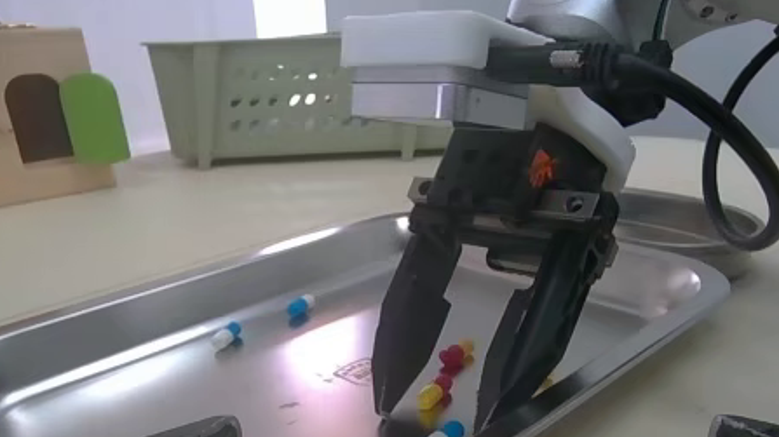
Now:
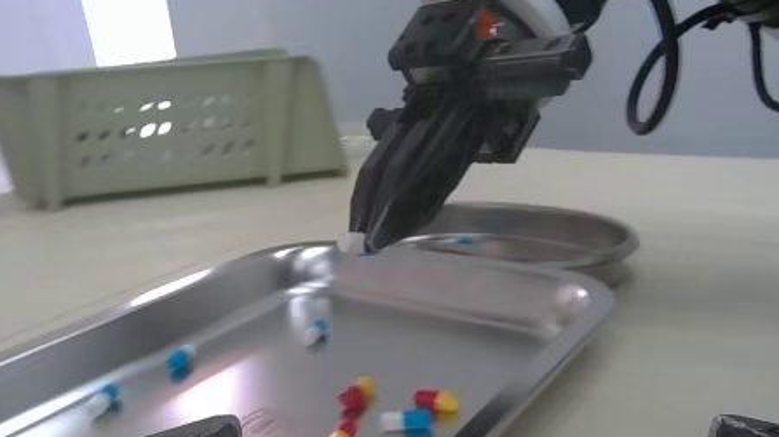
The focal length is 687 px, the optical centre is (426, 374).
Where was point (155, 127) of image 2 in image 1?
[302, 97]
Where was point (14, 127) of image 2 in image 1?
[177, 90]
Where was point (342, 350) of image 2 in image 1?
[452, 313]
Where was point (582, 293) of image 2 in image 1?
[695, 279]
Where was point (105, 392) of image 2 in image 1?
[229, 329]
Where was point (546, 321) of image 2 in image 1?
[653, 304]
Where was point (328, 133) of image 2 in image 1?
hidden
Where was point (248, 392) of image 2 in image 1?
[357, 342]
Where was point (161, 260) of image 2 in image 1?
[293, 219]
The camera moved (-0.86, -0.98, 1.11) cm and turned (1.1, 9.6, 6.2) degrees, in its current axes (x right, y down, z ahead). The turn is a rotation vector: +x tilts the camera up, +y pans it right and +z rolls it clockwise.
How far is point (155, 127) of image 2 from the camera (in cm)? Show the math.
Same point in image 1: (302, 97)
Lens distortion: small
Corrected for the turn = (302, 97) rotated by (-1.1, -9.6, -6.2) degrees = (149, 121)
Parallax in x = 149 − 155 = -6 px, too small to triangulate
Depth by eye ≈ 62.3 cm
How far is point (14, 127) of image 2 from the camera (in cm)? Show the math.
Same point in image 1: (177, 90)
Lens distortion: too large to triangulate
Depth by eye ≈ 59.3 cm
